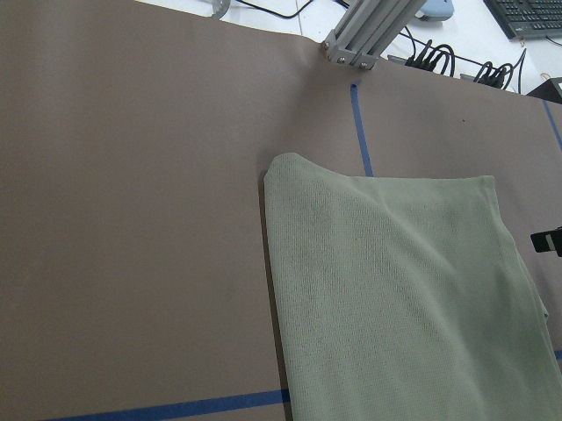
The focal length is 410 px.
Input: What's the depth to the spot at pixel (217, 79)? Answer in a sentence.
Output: Its depth is about 43cm.
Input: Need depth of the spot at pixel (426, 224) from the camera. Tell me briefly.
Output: Somewhere near 47cm.
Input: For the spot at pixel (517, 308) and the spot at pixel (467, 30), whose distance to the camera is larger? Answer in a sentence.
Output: It's the spot at pixel (467, 30).
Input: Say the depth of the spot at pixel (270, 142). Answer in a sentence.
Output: The camera is 43cm from the spot at pixel (270, 142).
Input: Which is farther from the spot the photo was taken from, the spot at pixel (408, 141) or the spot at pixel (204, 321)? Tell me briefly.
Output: The spot at pixel (408, 141), I'd say.
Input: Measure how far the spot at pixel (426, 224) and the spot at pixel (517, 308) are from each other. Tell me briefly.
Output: Estimated: 15cm.
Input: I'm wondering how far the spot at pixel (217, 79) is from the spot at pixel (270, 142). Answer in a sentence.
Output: It's about 9cm.
